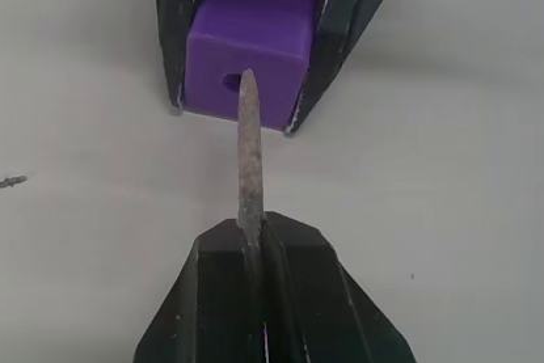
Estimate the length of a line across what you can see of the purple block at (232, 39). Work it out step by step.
Actual size ~ 2.8 cm
Edges: (190, 31), (308, 56)
Apparent size = sqrt((308 - 190)**2 + (56 - 31)**2) = 121 px
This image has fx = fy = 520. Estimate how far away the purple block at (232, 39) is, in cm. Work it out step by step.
Distance from the camera = focal length * actual size / apparent size = 520 * 2.8 / 121 = 12.0 cm
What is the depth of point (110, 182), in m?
0.13
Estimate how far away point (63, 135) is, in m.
0.14
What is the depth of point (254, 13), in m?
0.12
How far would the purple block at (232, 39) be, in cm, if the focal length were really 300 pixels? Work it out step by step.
Distance from the camera = focal length * actual size / apparent size = 300 * 2.8 / 121 = 6.9 cm
